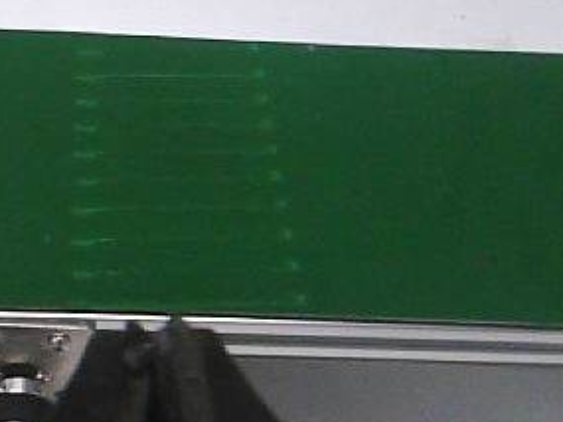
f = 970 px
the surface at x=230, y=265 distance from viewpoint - 34.3 cm
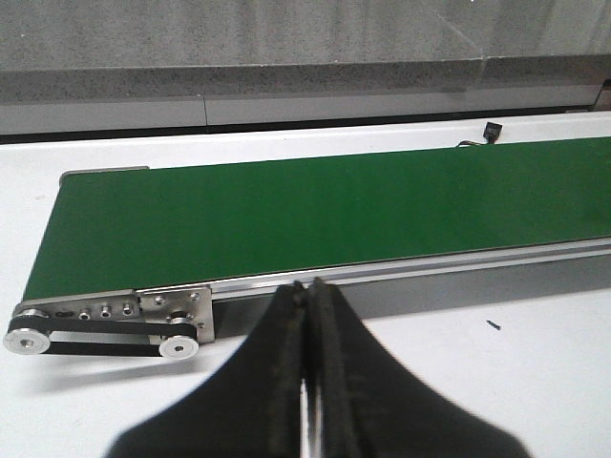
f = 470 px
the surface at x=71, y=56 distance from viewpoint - 56.6 cm
